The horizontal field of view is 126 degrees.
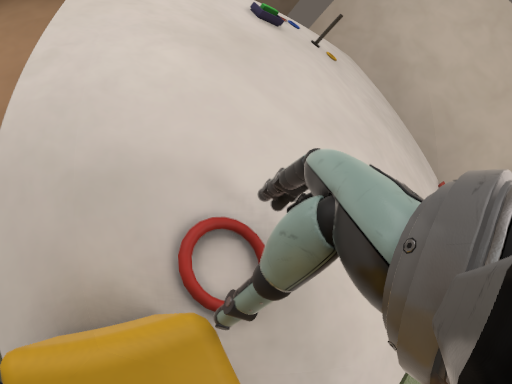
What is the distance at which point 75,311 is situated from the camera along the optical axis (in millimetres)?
116

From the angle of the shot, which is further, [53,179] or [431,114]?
[431,114]

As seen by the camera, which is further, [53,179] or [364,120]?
[364,120]

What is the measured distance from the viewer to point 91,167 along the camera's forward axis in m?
0.174

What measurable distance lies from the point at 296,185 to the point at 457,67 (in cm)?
243.7

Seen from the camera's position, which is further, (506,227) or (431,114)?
(431,114)

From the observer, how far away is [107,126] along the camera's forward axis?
20.1 cm

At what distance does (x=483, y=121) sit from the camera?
125.6 centimetres

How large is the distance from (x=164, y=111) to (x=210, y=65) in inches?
6.52

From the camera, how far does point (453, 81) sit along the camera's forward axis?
140.4 cm

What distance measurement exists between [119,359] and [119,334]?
1.1 centimetres

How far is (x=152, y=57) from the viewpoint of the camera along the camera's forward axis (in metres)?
0.291

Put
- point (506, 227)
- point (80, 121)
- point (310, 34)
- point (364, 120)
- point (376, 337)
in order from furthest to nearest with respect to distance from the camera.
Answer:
point (310, 34)
point (364, 120)
point (376, 337)
point (80, 121)
point (506, 227)

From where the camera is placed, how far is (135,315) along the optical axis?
0.141 metres

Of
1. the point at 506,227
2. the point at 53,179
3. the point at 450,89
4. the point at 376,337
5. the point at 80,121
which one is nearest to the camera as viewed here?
the point at 506,227

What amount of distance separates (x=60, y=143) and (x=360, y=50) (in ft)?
9.208

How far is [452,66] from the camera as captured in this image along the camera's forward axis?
1.370 metres

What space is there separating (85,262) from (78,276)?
0.013 meters

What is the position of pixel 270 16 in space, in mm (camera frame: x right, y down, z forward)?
(57, -691, 733)

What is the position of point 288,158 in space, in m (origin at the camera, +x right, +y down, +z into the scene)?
(0.048, -0.049, 0.339)

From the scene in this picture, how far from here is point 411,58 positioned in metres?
1.672

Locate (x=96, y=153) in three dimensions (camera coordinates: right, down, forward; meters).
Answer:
(-0.151, -0.036, 0.183)

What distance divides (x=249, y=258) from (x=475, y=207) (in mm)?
206
